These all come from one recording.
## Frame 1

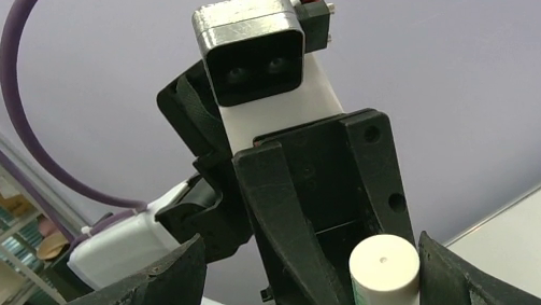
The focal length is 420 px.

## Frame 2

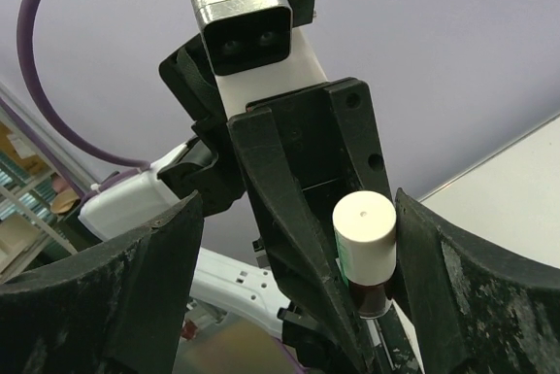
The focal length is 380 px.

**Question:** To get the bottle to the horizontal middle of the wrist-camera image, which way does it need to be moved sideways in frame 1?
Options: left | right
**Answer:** left

